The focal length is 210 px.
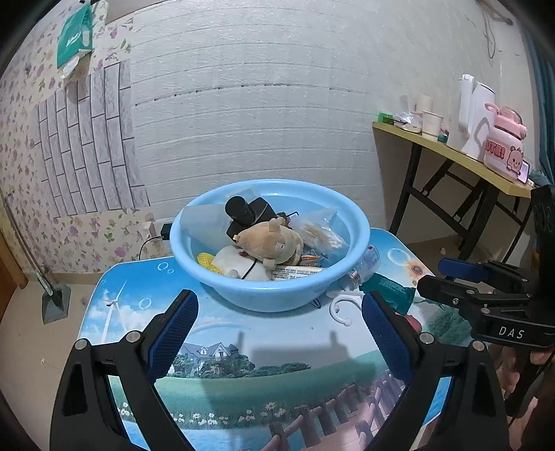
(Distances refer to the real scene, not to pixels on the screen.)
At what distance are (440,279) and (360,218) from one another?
5.84 inches

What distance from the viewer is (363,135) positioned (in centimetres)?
71.8

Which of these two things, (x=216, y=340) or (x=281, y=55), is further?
(x=281, y=55)

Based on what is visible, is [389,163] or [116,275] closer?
[116,275]

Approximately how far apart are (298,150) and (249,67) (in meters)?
0.346

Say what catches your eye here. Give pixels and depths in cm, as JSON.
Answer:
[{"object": "tan plush toy", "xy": [274, 239], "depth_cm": 21.5}]

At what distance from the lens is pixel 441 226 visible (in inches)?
44.28

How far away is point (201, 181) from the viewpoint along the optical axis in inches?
28.52

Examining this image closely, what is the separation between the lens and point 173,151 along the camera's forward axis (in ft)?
2.101

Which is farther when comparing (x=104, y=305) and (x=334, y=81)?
(x=334, y=81)

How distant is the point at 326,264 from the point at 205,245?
16.0 cm

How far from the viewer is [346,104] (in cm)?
64.2

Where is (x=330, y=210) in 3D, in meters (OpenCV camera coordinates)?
(0.077, -0.033, 0.312)

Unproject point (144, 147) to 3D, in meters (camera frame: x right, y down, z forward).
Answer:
(-0.477, -0.300, 0.602)

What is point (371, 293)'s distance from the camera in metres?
0.099

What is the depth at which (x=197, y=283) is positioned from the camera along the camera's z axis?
29.2cm

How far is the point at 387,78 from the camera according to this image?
22.99 inches

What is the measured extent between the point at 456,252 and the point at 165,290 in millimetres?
1683
